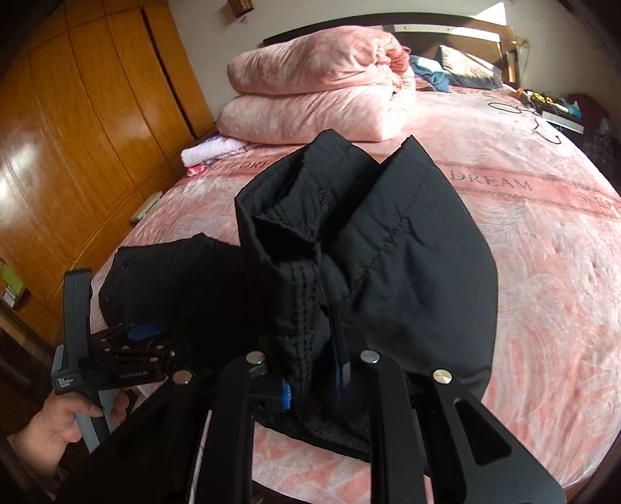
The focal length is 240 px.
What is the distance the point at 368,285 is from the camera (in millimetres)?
134

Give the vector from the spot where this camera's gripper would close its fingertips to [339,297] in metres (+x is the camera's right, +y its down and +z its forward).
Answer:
(0.014, -0.012, 0.004)

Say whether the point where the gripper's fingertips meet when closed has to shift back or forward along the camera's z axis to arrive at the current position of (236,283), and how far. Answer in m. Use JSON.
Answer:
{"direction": "forward", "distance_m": 0.178}

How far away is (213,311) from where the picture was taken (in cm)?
28.6

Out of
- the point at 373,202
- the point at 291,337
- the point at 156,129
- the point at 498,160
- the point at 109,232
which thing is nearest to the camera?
the point at 291,337

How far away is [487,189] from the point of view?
363 millimetres

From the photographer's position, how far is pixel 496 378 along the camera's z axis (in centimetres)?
17.4

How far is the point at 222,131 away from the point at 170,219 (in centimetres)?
41.6

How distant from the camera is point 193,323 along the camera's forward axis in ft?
0.922

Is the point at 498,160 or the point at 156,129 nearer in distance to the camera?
the point at 498,160

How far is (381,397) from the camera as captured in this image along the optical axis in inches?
2.24

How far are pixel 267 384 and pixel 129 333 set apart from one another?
0.823 feet

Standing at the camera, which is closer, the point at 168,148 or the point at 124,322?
the point at 124,322

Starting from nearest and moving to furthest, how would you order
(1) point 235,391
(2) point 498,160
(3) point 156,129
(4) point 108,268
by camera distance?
(1) point 235,391 < (2) point 498,160 < (4) point 108,268 < (3) point 156,129

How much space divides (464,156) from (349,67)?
1.233 feet

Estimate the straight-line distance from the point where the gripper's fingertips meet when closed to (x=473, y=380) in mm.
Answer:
153

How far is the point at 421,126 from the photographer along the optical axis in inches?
24.30

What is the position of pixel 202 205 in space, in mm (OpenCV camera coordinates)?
(-294, -132, 581)

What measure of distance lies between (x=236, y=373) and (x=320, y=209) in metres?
0.111

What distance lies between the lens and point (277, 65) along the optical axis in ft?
1.835

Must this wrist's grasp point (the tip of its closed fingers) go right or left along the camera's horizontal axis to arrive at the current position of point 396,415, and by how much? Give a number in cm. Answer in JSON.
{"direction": "right", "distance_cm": 2.1}

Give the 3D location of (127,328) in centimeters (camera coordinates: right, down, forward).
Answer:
(-22.8, 9.0, 21.7)

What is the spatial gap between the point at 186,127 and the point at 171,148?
28.1cm

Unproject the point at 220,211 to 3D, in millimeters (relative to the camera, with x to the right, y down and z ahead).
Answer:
(-221, -105, 534)

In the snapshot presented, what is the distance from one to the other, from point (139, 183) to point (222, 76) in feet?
4.182

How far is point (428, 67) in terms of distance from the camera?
3.143ft

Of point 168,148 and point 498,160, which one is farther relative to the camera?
point 168,148
